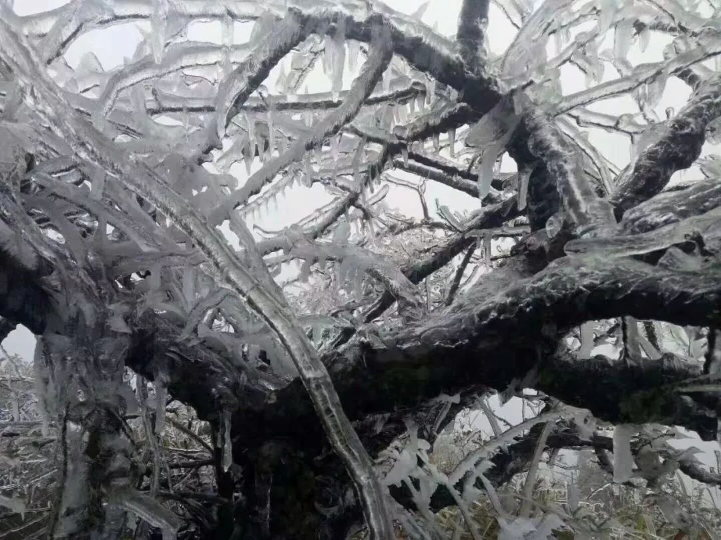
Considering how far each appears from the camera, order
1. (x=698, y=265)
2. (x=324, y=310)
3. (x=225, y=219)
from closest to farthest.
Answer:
(x=698, y=265) → (x=225, y=219) → (x=324, y=310)

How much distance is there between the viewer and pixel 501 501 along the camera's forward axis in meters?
0.95

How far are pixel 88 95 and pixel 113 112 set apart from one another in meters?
0.60

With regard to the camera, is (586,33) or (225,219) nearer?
(225,219)

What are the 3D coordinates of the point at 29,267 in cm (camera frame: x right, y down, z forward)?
(-50, 0, 69)

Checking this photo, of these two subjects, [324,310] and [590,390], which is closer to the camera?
[590,390]

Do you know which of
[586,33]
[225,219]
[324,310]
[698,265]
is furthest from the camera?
[324,310]

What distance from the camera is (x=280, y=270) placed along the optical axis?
1140 mm

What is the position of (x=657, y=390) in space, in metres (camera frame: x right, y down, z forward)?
(0.42, 0.17, 0.63)

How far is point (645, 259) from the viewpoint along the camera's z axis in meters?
0.58

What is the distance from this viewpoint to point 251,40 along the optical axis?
0.82 meters

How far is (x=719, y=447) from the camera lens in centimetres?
60

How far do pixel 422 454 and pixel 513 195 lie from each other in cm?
80

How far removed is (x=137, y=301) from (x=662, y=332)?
1602mm

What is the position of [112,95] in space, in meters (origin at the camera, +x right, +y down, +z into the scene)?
(-0.44, -0.31, 0.80)

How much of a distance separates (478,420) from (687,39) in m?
3.10

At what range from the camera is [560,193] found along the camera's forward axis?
87 cm

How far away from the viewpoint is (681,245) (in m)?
0.58

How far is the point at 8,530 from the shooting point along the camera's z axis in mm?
1433

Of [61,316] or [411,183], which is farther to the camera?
[411,183]

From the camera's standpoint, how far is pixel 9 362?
4.48ft

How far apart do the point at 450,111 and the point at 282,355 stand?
2.12 ft

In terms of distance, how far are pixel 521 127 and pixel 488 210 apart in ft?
1.44
